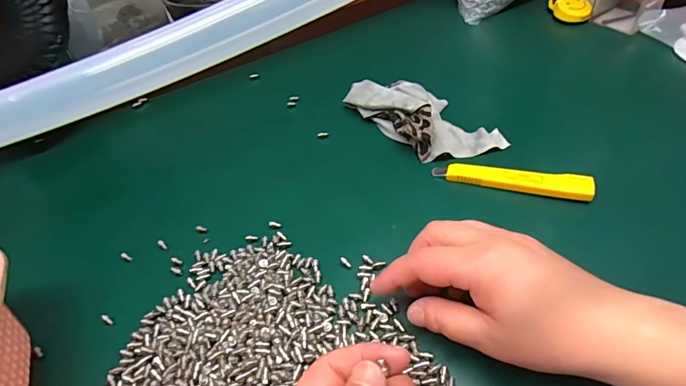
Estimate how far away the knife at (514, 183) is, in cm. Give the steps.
Edges: (432, 169), (595, 189)
Physical span across the line of sight ≈ 13.8 cm
Apparent span = √((595 − 432)² + (189 − 169)²) = 164 px
Focal length ≈ 430 px
Distance = focal length × physical span / apparent span = 430 × 13.8 / 164 = 36.2 cm
